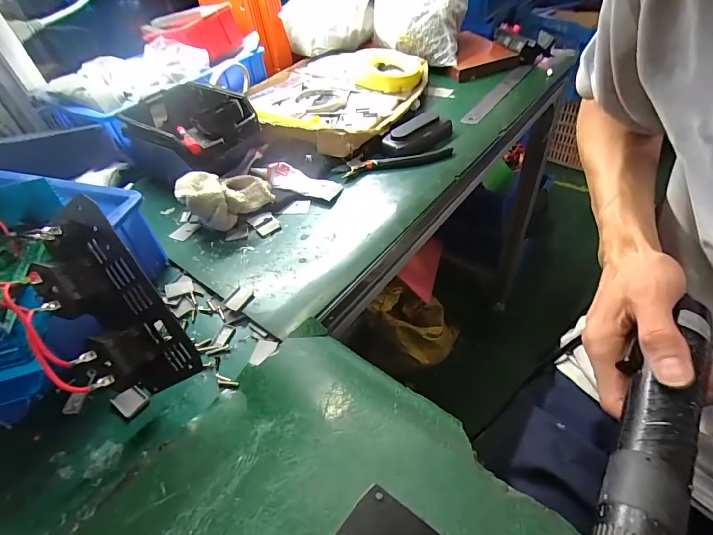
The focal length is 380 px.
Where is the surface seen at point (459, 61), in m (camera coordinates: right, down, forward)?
(0.174, -0.348, 0.639)

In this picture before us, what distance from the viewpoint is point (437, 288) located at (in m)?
1.20

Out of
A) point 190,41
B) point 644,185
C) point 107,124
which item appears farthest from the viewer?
point 190,41

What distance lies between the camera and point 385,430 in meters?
0.25

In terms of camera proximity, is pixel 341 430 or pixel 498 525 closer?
pixel 498 525

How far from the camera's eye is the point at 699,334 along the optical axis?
0.24 meters

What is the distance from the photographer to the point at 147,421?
273 millimetres

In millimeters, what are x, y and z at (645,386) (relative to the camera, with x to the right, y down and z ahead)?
(170, 70, 221)

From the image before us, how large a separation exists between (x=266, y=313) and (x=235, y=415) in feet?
0.29

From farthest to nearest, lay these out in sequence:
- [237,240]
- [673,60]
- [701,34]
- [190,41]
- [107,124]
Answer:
[190,41] → [107,124] → [237,240] → [673,60] → [701,34]

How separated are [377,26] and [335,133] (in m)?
0.40

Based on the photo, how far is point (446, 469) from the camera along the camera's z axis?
233 mm

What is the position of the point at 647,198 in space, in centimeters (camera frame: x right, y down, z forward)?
(24.2, -5.7, 31.4)

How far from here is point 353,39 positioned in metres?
0.71

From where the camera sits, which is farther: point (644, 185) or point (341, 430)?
point (644, 185)

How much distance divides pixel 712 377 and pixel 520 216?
2.950 ft

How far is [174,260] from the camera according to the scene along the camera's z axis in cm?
38.6

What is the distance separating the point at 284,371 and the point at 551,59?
0.67m

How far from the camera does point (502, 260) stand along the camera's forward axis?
115.4cm

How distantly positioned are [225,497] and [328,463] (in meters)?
0.07

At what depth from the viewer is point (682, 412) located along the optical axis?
0.21 metres

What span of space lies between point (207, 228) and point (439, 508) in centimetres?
33.9

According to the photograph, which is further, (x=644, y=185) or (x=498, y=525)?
(x=644, y=185)
